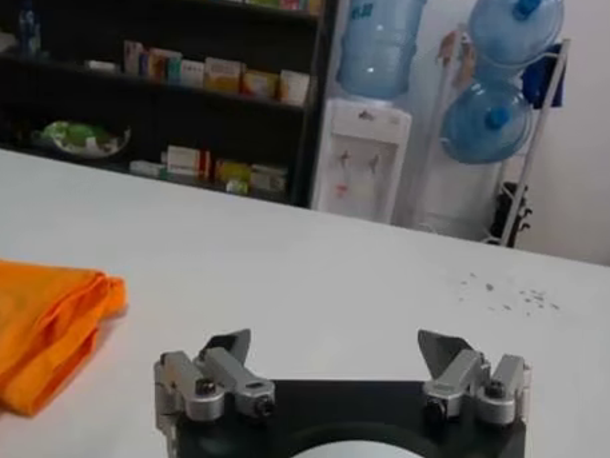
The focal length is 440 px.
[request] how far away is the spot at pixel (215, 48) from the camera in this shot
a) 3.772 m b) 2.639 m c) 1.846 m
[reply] c
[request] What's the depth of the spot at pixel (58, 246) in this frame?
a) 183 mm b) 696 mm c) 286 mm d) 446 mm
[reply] d
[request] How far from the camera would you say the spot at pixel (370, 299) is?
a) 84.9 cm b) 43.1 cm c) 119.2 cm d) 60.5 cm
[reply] b
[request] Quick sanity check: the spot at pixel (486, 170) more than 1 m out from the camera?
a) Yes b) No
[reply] a
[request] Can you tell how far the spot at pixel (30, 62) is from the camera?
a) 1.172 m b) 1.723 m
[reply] b
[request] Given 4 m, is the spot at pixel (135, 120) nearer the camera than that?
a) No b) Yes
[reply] b
